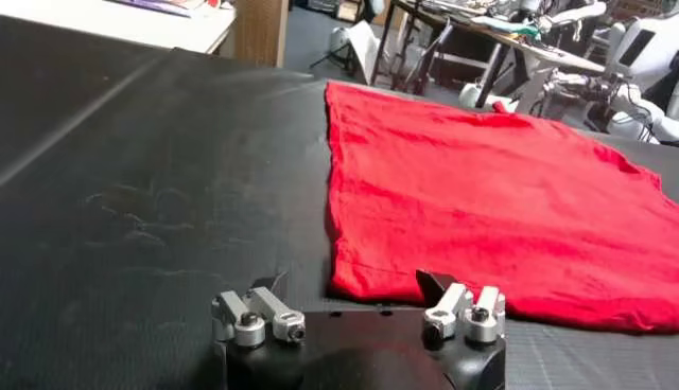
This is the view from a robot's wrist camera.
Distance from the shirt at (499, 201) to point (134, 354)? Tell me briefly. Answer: About 0.355m, straight-line.
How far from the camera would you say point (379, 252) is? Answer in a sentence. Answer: It's about 0.273m away.
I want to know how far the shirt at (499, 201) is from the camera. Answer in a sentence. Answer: That's 0.381m.
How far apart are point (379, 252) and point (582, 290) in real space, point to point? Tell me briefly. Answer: ~0.176m
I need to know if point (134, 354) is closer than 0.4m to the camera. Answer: Yes.
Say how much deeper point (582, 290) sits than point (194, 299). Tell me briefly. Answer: 0.080m, approximately.
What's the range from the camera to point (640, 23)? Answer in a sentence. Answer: It's about 1.712m away.
